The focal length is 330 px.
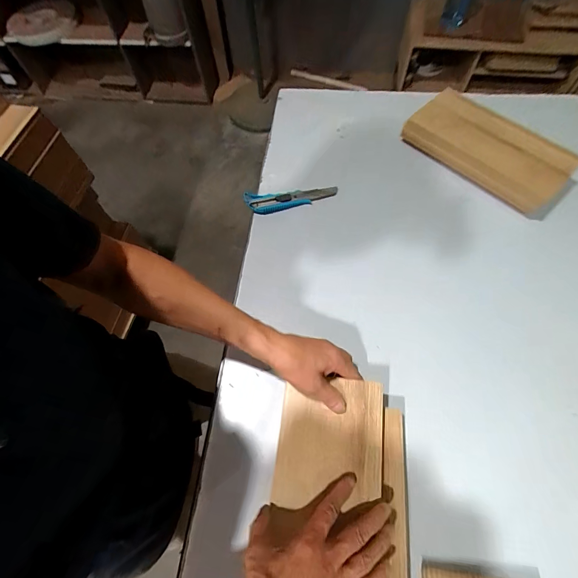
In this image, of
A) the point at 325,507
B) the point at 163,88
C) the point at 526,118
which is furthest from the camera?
the point at 163,88

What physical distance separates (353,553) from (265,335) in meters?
0.25

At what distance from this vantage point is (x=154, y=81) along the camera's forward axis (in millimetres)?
2246

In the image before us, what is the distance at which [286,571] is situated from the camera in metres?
0.31

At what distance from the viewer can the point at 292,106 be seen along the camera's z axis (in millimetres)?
829

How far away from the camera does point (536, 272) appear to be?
633 mm

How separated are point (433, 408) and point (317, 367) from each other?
1.553 ft

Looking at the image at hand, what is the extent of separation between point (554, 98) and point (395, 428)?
2.629 feet

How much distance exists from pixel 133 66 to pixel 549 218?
2.65 meters

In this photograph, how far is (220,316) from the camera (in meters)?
0.41

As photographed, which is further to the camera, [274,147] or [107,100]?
[107,100]

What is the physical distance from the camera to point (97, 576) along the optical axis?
356mm

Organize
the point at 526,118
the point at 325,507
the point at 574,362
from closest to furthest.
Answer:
the point at 325,507 → the point at 574,362 → the point at 526,118

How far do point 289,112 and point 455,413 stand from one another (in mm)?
834

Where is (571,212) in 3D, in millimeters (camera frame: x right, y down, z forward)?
(534, -144, 616)

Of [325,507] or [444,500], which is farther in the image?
[444,500]

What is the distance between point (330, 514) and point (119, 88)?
9.163 feet

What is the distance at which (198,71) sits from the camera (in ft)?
7.55

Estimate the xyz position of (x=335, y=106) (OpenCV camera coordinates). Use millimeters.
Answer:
(112, -435, 777)

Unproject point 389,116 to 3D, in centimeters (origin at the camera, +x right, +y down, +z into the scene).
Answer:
(23.8, -41.0, 77.4)

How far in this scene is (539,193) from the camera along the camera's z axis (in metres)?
0.59

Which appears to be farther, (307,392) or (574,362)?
(574,362)

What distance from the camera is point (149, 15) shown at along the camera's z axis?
5.955 feet
